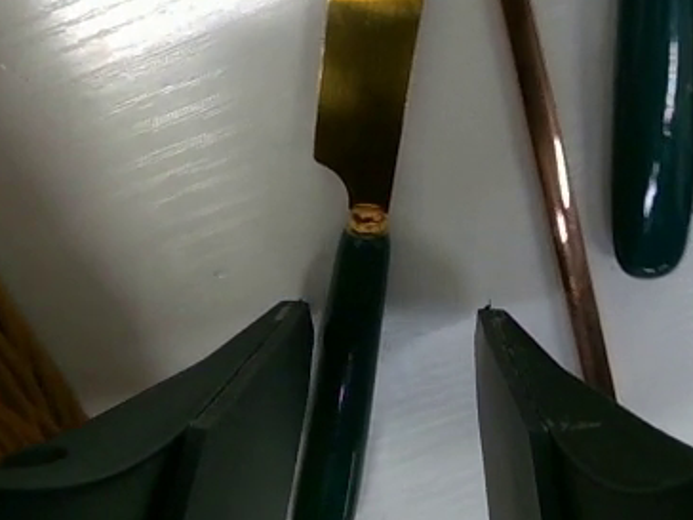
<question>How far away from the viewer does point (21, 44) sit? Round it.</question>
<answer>around 14 cm</answer>
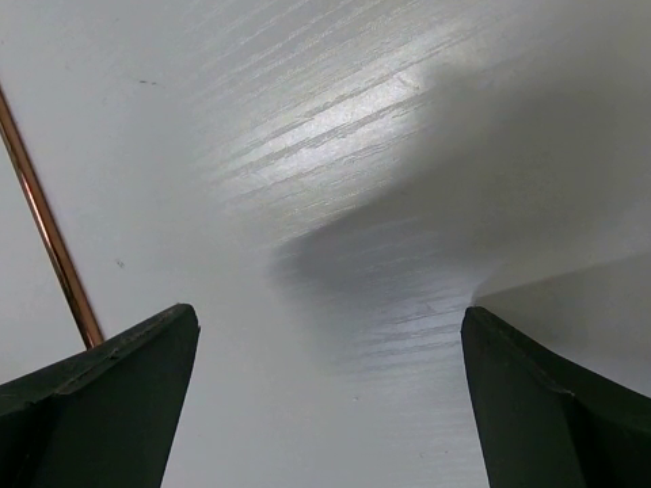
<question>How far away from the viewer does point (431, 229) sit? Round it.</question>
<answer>around 14 cm</answer>
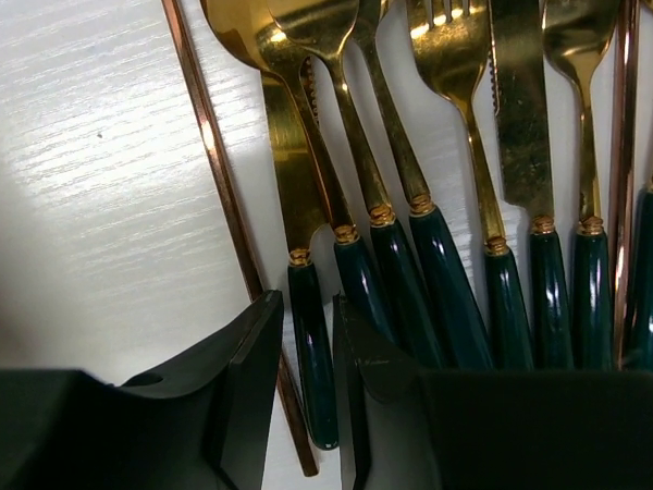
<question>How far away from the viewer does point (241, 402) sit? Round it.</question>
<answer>around 9 cm</answer>
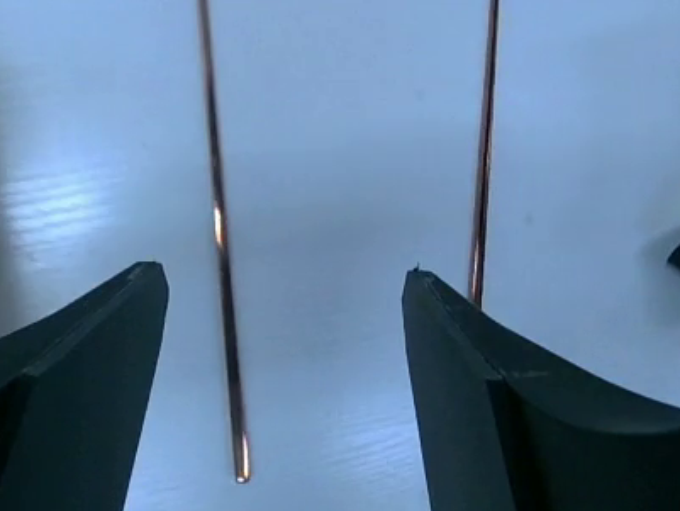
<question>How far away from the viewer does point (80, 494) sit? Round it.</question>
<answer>around 10 cm</answer>
